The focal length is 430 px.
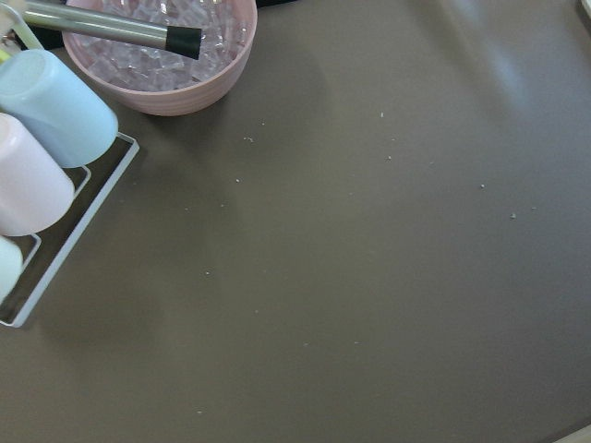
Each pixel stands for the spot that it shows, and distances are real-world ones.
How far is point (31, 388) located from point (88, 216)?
17.5cm

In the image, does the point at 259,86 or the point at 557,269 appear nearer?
the point at 557,269

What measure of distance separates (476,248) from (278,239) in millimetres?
220

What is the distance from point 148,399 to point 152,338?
0.185 feet

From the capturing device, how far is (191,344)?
427 mm

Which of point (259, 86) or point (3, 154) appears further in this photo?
point (259, 86)

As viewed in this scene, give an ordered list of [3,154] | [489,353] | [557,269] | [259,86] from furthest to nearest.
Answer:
1. [259,86]
2. [557,269]
3. [489,353]
4. [3,154]

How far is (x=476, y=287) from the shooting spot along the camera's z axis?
0.463 metres

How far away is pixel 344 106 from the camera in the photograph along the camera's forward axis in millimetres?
531

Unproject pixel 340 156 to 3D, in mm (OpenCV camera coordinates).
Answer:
(52, -80, 507)

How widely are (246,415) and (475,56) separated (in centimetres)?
52.0

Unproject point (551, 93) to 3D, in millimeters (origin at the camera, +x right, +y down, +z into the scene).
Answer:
(332, -169, 555)

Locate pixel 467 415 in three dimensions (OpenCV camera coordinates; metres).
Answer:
(0.168, 0.188, 0.419)

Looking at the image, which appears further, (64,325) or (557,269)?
(557,269)

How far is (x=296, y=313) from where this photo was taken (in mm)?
443

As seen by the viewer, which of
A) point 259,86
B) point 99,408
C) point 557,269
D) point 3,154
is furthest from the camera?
point 259,86

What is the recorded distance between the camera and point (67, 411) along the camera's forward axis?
401 millimetres

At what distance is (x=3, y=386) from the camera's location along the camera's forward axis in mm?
404

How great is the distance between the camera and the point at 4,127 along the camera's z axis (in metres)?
0.319

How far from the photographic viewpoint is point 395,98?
0.539m

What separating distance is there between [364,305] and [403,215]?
0.373ft

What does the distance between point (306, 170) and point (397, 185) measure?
0.353 feet

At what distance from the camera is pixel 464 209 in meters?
0.493
